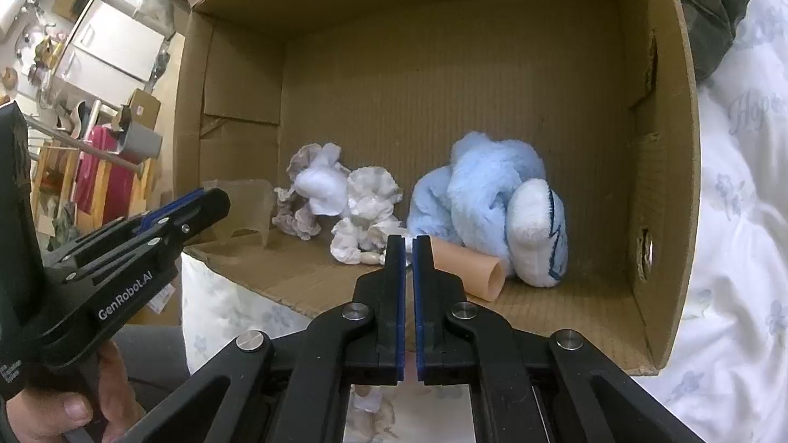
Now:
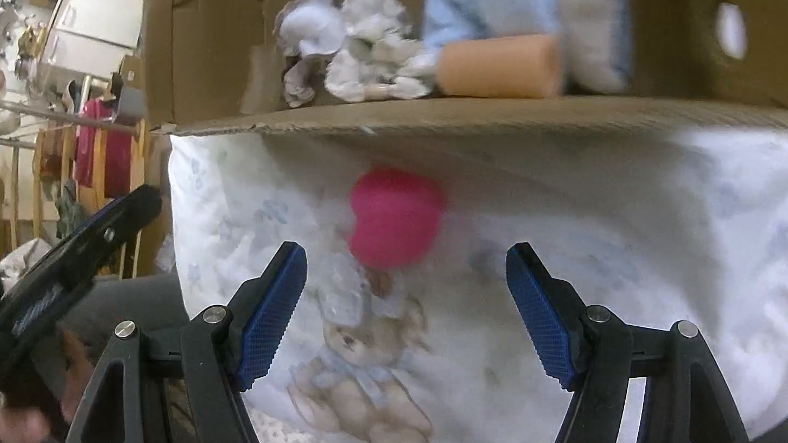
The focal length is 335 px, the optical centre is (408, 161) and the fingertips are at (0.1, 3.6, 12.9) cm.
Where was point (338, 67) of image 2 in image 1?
[340, 235]
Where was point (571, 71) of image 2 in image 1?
[515, 273]
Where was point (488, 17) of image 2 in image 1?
[457, 229]
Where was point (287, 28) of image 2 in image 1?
[301, 187]
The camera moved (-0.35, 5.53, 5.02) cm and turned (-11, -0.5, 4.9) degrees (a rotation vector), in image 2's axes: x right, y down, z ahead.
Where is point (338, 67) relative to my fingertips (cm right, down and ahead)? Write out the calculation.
Match in image 1: (340, 235)
Lens distortion: small
With the camera's turn undone = (340, 235) rotated by (11, 0.5, -4.9) degrees = (348, 175)
Shift in y = 175 - 67 = 108 px
Pixels from centre = 175 - 161 = 14 px
Depth = (focal length * move down - pixels from centre * move ahead) / shift = (335 * 5.53 - 14 * 5.02) / 108 = (1852.55 - 70.28) / 108 = 1782.27 / 108 = 16.5 cm
Right of the camera ~ -3.6 cm
Down from the camera ~ -4.8 cm
From the fingertips = (right, down, depth) - fingertips = (-3.6, -4.8, 16.5) - (0.1, 3.6, 12.9) = (-3.7, -8.4, 3.6) cm
Between the fingers? no
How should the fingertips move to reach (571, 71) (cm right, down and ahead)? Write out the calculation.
Match in image 1: (515, 273)
Lens distortion: too large to triangulate
Depth ~ 11.4 cm
Right of the camera ~ 6.2 cm
Down from the camera ~ -3.5 cm
From the fingertips = (right, down, depth) - fingertips = (6.2, -3.5, 11.4) - (0.1, 3.6, 12.9) = (6.1, -7.1, -1.5) cm
Between the fingers? no
